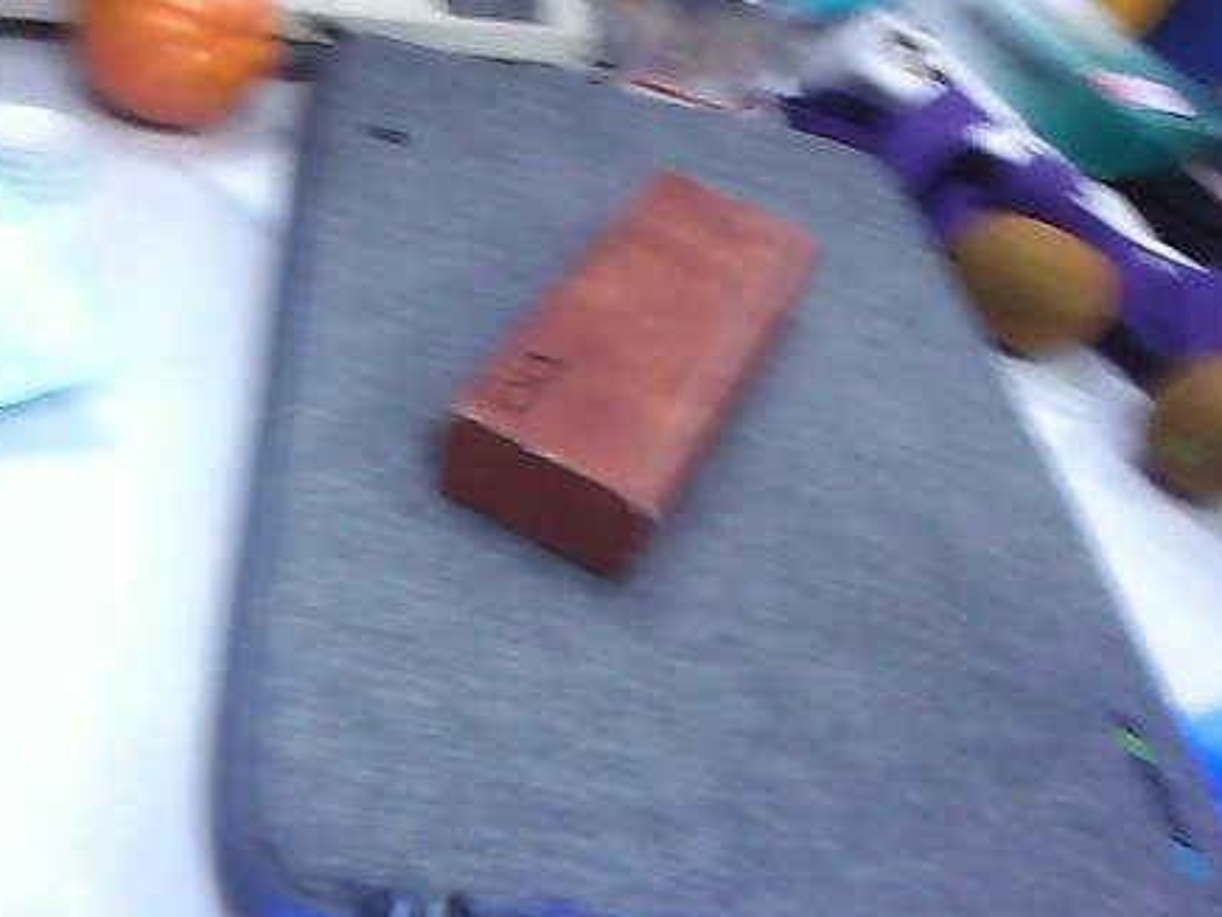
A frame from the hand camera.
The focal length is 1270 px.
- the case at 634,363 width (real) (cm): 6.7
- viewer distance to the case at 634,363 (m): 0.378
